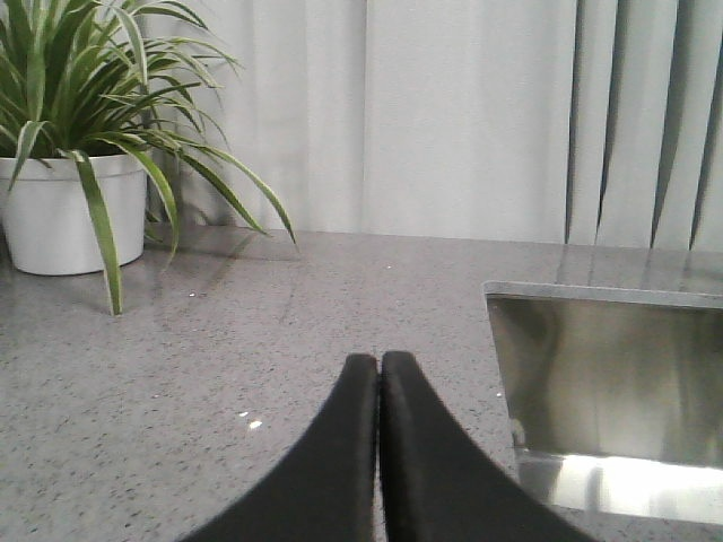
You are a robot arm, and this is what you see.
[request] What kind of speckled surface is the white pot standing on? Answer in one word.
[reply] Countertop
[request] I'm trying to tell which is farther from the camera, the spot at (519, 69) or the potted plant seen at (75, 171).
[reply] The spot at (519, 69)
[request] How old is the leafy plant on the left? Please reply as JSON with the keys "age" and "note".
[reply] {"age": null, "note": "The plant's age can't be told from the photo."}
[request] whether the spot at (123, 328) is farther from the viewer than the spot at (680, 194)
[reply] Nope
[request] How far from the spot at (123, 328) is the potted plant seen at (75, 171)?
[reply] 18.2 centimeters
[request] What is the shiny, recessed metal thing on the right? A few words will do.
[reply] A metal sink
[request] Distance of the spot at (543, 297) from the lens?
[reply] 60.9 centimeters
